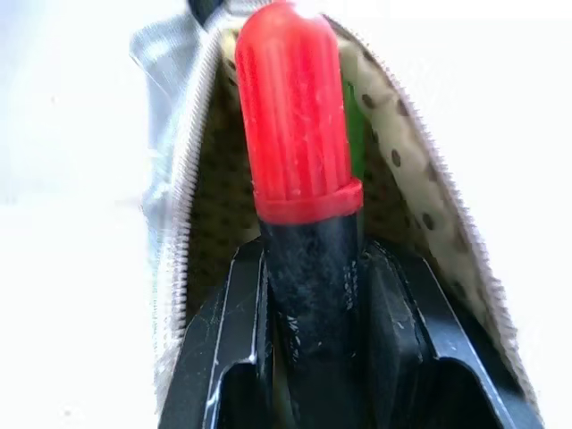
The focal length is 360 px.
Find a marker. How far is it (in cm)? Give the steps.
Pixel: (308, 197)
Opposite edges: (260, 223), (361, 208)
Span in the image = sqrt((361 - 260)**2 + (223 - 208)**2) = 102 px
Real span ~ 2.0 cm
Depth = focal length * real span / span in the image = 360 * 2.0 / 102 = 7.1 cm
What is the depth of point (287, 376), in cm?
7.9
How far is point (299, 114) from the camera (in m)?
0.064
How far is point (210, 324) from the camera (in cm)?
6.4
